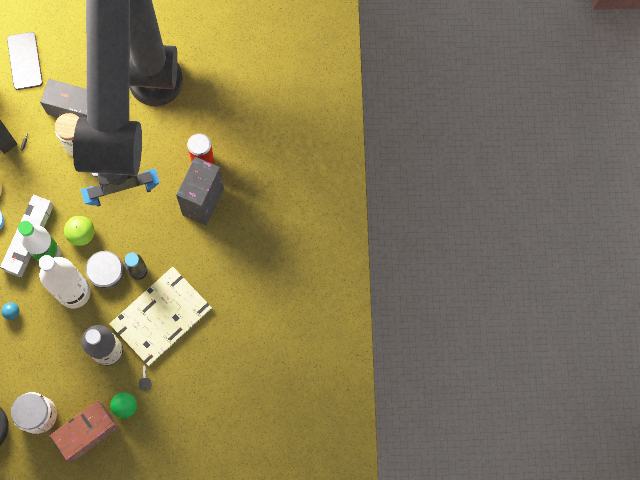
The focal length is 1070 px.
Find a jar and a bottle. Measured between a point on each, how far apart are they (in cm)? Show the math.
Jar: pixel (33, 413), depth: about 229.4 cm
Bottle: pixel (102, 345), depth: about 226.2 cm
Gap in the image plane: about 21.3 cm
Depth gap = 229.4 - 226.2 = 3.2 cm
Distance = sqrt(gap in the image plane^2 + depth gap^2) = sqrt(21.3^2 + 3.2^2) = 21.5 cm
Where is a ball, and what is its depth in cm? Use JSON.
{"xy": [10, 311], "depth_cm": 240.2}
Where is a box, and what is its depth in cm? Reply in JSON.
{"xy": [16, 248], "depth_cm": 244.0}
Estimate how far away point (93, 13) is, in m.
1.871
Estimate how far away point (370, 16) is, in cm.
359.6
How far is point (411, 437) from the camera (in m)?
3.259
